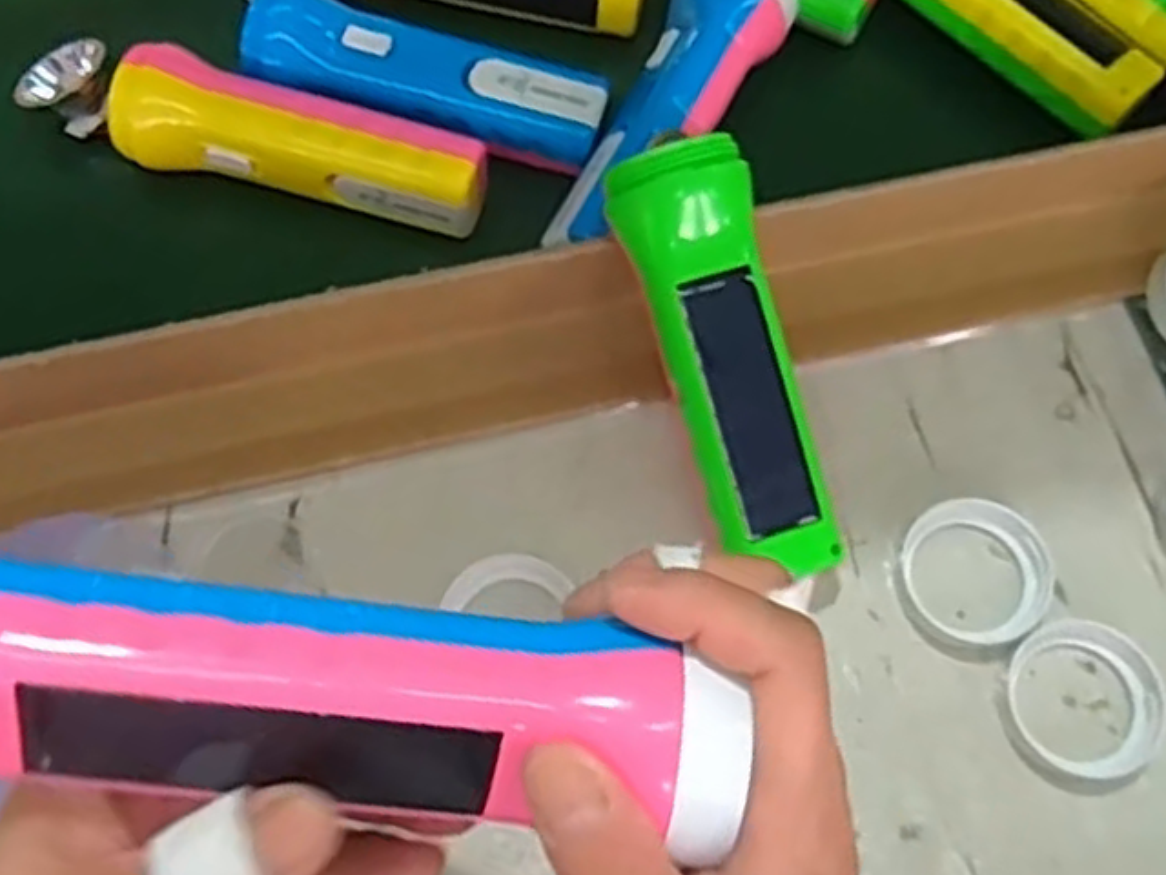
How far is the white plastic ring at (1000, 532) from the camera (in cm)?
42.0
